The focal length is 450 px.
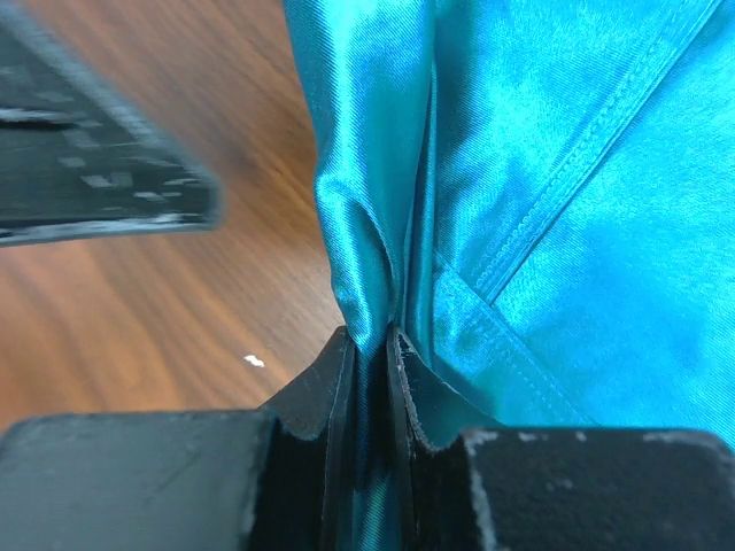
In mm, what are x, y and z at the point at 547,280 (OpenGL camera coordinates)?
(51, 1, -136)

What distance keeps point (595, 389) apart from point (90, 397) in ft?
0.711

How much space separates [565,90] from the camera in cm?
13.2

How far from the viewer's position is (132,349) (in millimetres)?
201

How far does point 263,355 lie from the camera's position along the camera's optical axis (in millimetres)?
175

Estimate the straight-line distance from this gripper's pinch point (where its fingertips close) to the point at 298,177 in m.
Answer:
0.066

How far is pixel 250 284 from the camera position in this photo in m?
0.177

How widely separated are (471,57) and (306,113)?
0.063m

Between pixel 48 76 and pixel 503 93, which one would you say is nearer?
pixel 48 76

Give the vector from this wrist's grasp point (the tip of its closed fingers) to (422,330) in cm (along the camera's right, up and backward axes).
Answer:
(1.6, 0.3, 0.6)

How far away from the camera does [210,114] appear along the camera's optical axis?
0.601ft

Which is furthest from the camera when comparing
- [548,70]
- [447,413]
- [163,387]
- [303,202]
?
[163,387]

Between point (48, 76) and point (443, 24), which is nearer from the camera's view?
point (48, 76)

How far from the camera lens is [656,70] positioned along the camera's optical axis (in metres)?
0.123

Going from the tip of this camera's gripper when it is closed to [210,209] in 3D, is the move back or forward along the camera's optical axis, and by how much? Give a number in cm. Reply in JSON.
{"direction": "back", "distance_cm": 4.2}

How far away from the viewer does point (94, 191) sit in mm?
93

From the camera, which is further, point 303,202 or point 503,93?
point 303,202

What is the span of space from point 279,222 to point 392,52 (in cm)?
7.6

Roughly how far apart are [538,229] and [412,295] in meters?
0.043

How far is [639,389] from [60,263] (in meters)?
0.250

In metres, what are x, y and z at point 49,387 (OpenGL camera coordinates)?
(-0.163, -0.052, -0.222)

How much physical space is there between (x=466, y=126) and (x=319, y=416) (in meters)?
0.101

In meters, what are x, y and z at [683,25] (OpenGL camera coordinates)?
(0.083, 0.069, -0.120)

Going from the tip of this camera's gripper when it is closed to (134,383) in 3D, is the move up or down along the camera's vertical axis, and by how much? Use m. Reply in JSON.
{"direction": "down", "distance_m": 0.028}

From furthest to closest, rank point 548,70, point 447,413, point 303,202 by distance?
point 303,202 > point 548,70 > point 447,413

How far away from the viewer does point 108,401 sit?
0.207 metres

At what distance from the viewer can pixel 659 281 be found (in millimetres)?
126
